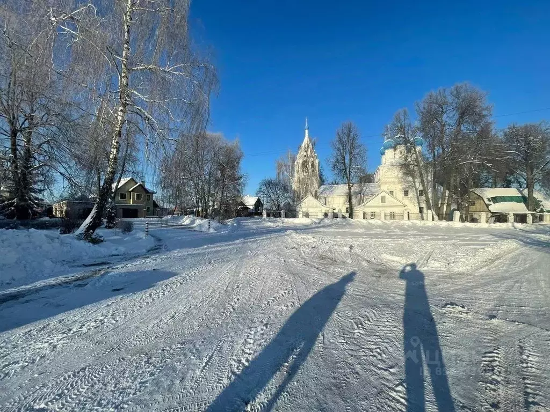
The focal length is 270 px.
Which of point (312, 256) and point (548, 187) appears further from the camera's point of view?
point (548, 187)

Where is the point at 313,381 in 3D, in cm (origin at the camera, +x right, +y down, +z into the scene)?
(38, 173, 264)

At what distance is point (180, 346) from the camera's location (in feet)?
10.8

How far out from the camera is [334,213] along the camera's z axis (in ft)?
149

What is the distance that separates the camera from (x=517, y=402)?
7.79 ft

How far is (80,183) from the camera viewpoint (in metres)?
11.7

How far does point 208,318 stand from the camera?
4137mm

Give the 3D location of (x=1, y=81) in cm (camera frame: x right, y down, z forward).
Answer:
(-893, -408, 875)

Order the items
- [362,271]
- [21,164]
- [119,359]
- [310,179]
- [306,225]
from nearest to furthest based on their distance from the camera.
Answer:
[119,359], [362,271], [21,164], [306,225], [310,179]

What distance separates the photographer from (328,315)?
421cm

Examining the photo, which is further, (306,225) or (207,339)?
(306,225)

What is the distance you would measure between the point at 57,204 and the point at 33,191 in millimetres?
1944

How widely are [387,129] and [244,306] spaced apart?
34.9 m

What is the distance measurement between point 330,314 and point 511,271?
604cm

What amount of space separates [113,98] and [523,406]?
40.5ft

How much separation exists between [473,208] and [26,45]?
50.6 metres

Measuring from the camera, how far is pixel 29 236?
7.96m

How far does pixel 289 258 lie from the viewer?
8586mm

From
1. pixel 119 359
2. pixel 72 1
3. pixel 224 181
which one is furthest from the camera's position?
pixel 224 181

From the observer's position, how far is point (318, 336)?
3.54m

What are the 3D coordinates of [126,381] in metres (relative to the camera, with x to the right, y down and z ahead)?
(-1.46, 1.72, 2.62)

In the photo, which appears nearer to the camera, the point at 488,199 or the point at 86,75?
the point at 86,75

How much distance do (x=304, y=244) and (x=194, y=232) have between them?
36.5 feet
